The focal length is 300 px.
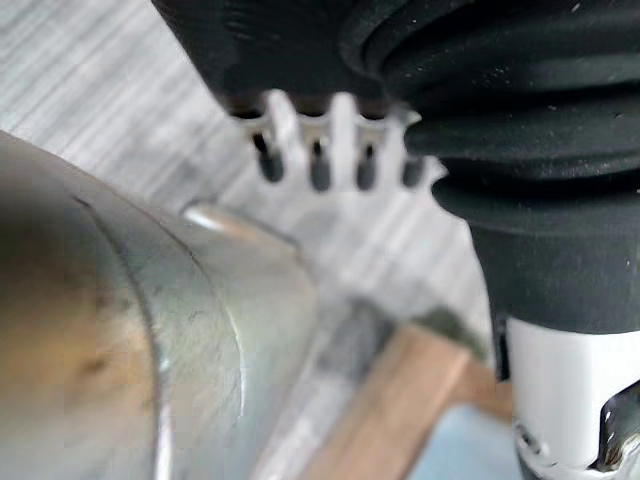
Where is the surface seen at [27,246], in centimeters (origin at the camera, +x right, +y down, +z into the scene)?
(-7.6, -0.1, 7.6)

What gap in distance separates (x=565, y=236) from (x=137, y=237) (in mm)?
125

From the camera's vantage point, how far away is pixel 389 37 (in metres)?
0.062

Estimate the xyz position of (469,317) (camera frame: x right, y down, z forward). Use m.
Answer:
(0.294, 0.142, 0.636)

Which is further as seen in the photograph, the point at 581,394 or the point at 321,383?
the point at 321,383

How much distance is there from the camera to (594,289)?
2.50 inches

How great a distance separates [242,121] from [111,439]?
11.6 centimetres

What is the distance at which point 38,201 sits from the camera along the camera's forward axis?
8.5cm

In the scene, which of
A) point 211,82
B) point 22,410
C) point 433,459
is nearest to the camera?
point 22,410

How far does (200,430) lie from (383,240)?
48.6 centimetres

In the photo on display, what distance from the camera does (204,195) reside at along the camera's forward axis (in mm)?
477

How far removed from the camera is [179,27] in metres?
0.076

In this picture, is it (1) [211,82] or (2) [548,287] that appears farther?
(1) [211,82]

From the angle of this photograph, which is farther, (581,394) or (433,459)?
(433,459)

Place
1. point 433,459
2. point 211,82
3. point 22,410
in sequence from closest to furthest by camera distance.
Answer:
1. point 22,410
2. point 211,82
3. point 433,459

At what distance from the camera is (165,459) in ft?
0.331

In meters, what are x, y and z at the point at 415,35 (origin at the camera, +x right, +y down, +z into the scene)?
(0.017, -0.041, 0.059)

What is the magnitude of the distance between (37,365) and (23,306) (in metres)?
0.015

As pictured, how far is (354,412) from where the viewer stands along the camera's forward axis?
21.81 inches

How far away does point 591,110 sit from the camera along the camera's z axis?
46mm

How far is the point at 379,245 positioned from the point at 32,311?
0.528 metres

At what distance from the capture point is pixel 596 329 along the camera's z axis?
68mm
